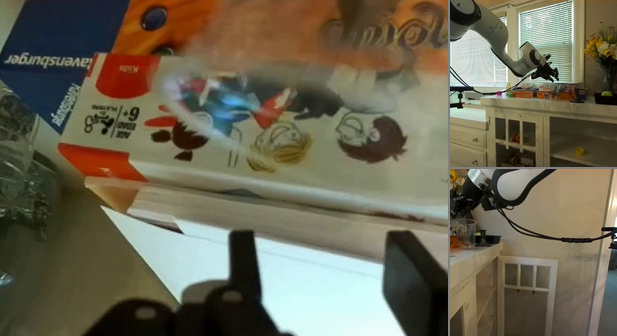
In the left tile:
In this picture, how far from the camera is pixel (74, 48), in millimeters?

293mm

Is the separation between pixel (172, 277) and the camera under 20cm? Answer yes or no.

No

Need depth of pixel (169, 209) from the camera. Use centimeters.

23.5cm

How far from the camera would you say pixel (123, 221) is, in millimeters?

261mm

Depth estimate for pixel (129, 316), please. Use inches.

4.5in

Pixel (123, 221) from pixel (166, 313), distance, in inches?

5.8in

